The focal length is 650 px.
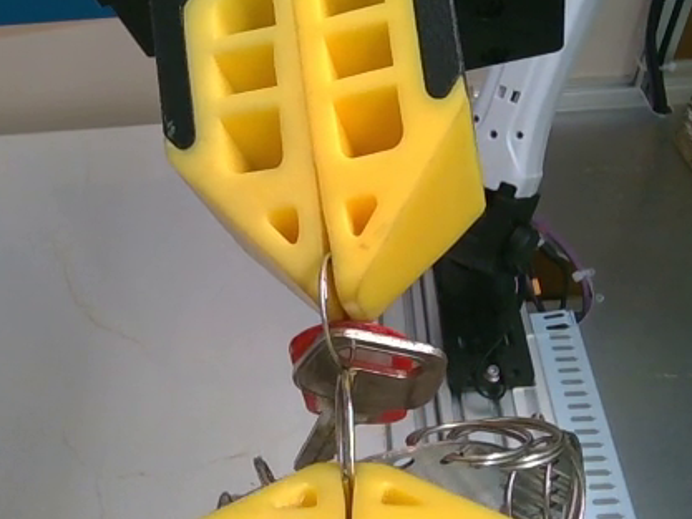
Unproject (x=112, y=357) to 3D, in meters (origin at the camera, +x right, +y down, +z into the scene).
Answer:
(-0.211, 0.088, 0.585)

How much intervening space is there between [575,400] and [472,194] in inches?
18.23

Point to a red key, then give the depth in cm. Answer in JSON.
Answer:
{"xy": [374, 342], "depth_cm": 10.5}

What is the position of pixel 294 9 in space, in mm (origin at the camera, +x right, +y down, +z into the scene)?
(-8, -41, 107)

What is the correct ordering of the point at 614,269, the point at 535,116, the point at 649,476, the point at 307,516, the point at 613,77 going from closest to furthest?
1. the point at 307,516
2. the point at 535,116
3. the point at 649,476
4. the point at 614,269
5. the point at 613,77

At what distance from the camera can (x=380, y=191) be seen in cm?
10.0

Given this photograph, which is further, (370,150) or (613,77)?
(613,77)

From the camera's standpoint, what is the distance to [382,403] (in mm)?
115

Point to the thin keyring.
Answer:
(329, 314)

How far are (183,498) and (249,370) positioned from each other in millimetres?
118

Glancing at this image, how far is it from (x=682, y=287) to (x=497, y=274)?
0.198 m

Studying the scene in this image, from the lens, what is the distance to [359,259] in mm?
100

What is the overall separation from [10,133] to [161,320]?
16.42 inches

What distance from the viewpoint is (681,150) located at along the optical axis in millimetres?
705

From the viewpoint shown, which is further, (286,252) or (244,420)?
(244,420)

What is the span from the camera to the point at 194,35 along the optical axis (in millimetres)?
110

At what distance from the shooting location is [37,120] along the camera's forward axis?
82.5cm

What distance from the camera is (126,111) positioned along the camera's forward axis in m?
0.818

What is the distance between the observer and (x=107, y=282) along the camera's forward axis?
64.1 centimetres
